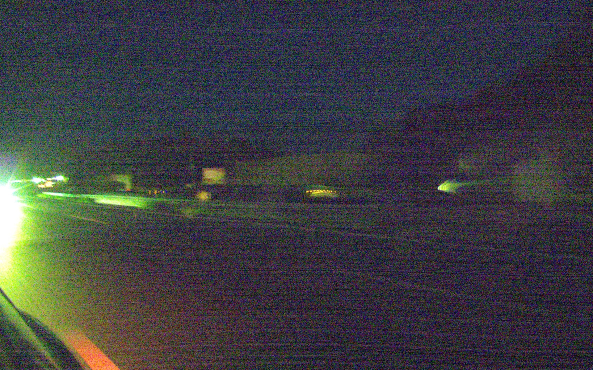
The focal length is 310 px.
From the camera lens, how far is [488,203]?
9.36 m

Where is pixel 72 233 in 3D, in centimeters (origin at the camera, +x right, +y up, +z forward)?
(-775, -170, 1088)

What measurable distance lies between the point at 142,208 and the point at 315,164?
26334 mm

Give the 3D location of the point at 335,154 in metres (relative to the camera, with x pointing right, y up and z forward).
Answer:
(6.04, 3.86, 42.22)

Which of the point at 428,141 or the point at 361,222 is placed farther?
the point at 428,141

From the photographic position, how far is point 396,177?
36.5 m

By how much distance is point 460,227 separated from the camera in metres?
9.34

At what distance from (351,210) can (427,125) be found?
25.9 m

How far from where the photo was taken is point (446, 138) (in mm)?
31147

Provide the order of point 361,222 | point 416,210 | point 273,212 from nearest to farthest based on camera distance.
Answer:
point 416,210, point 361,222, point 273,212

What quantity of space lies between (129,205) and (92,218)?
27.9 feet

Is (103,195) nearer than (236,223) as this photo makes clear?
No

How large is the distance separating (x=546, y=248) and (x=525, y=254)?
1351mm

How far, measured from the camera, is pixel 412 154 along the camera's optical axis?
1372 inches

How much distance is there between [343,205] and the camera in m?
13.1

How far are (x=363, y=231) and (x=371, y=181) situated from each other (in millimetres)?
28681

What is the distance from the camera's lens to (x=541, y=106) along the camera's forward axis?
28.7 metres

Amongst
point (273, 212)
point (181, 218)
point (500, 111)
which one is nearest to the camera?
point (273, 212)

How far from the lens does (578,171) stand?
24559mm

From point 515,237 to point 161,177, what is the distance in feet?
254

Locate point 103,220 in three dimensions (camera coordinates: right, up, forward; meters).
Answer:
(-9.50, -1.82, 15.51)

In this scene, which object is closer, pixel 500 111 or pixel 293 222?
pixel 293 222

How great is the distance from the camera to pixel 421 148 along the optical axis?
3280cm
